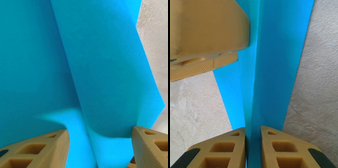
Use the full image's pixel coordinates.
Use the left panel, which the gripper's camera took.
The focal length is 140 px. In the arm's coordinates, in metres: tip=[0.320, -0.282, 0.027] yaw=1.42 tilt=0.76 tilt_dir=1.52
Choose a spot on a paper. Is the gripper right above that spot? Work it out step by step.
Paper: at (102, 70)
Where the gripper would land: (97, 132)
Error right in the image ~ 0.003 m
Error up in the image ~ 0.044 m
Image right, in the arm's axes = (cos(yaw), sin(yaw)) = (cos(1.42), sin(1.42)) = (0.150, 0.989)
Image up, in the arm's axes = (-sin(yaw), cos(yaw)) = (-0.989, 0.150)
Move = error right * image right + error up * image up = 0.003 * (0.150, 0.989) + 0.044 * (-0.989, 0.150) = (-0.043, 0.010) m
New position = tip + move = (0.320, -0.282) + (-0.043, 0.010) = (0.277, -0.272) m
Distance to move = sqrt((-0.043)**2 + 0.010**2) = 0.044 m
Lined up (within 0.02 m)? 0.044 >= 0.02, so no
